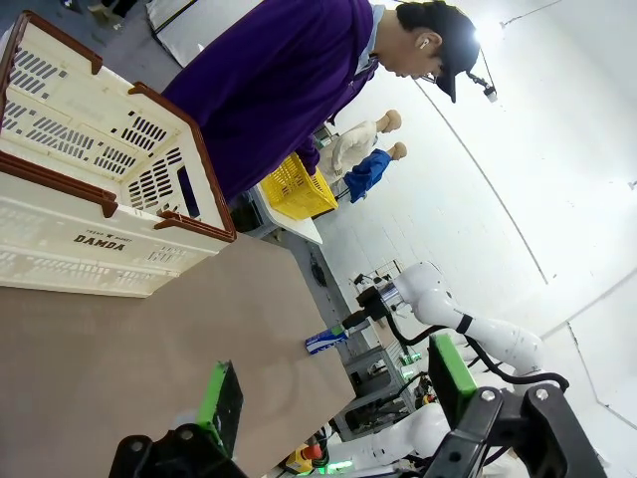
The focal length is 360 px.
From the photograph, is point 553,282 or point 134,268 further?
point 553,282

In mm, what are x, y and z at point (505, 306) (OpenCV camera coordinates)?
(1995, 615, 3372)

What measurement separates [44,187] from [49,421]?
0.853 feet

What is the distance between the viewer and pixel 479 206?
350.5 centimetres

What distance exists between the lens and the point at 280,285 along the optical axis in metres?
1.031

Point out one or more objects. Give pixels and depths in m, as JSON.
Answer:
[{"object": "Shopping basket", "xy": [101, 199], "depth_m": 0.289}, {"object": "distant blue can", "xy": [325, 342], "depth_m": 0.957}]

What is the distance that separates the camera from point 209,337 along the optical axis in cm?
64.2

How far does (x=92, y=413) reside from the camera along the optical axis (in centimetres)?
35.1

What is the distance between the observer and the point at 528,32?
10.419 ft

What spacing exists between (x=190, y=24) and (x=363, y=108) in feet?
7.341

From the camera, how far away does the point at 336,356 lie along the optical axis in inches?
43.83

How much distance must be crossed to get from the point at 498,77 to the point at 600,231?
2040 millimetres

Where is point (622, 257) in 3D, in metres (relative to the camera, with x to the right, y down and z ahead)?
(3.339, 0.111, 2.879)

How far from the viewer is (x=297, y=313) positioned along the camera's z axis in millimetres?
1030

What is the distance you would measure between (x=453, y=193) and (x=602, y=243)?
1802 mm

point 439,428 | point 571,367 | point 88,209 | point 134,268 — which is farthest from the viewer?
point 571,367

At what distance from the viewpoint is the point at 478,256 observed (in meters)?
3.490

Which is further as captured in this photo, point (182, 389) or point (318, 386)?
point (318, 386)
